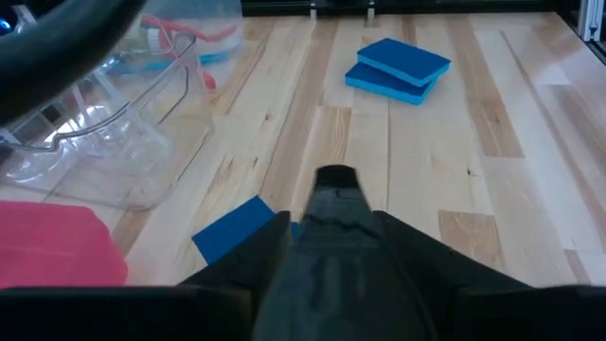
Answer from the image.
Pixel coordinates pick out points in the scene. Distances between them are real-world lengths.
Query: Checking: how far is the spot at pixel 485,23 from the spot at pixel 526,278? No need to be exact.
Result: 46 centimetres.
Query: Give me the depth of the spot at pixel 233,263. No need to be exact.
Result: 7 centimetres.
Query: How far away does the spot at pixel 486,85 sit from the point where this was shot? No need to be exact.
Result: 39 centimetres.
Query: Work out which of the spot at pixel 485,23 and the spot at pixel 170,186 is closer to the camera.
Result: The spot at pixel 170,186.
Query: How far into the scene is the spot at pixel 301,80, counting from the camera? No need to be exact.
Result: 44 centimetres.
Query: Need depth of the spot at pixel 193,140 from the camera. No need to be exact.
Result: 34 centimetres.
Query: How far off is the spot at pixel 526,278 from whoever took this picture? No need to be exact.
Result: 22 centimetres.
